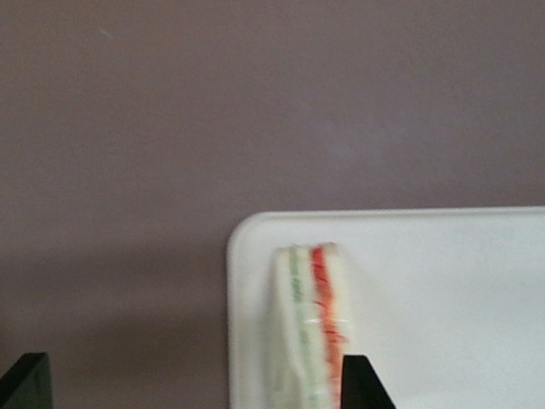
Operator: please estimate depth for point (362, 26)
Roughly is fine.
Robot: 0.40 m.
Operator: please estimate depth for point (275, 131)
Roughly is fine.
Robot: 0.40 m.
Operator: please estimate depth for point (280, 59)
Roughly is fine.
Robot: 0.40 m.
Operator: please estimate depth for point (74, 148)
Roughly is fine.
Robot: 0.39 m.
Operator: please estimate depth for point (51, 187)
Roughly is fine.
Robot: 0.39 m.
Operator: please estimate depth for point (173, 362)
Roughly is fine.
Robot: 0.40 m.
